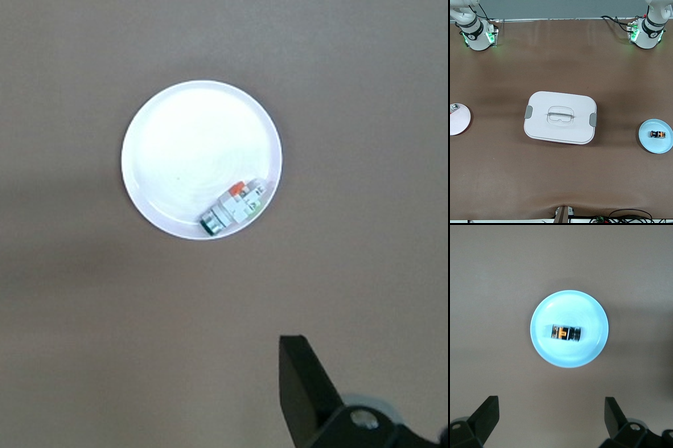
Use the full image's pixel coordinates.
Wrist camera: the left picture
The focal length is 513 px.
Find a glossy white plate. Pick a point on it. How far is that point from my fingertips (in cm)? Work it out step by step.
Where the fingertips would meet: at (129, 347), depth ~ 16.4 cm
Glossy white plate: at (179, 159), depth ~ 60.1 cm
Ahead = object depth - fingertip depth = 60.1 - 16.4 = 43.7 cm
Right of the fingertips ~ 3.0 cm
Down from the fingertips ~ -6.2 cm
Total distance = sqrt(ahead**2 + right**2 + down**2) = sqrt(43.7**2 + 3.0**2 + (-6.2)**2) = 44.2 cm
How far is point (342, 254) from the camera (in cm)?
61.4
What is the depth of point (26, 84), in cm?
59.5
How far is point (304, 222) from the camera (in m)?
0.610
